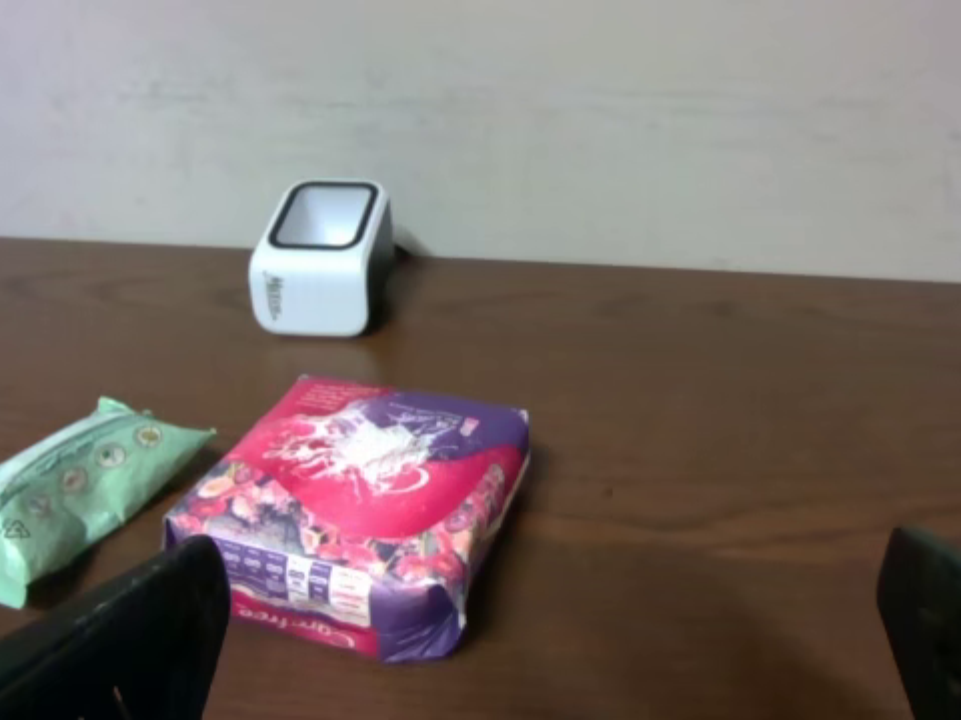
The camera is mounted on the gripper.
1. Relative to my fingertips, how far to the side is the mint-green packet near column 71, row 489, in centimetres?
Left by 22.7 cm
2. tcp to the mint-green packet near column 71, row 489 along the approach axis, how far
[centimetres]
About 18.0 cm
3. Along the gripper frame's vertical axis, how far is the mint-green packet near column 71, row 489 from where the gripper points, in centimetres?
Down by 11.4 cm
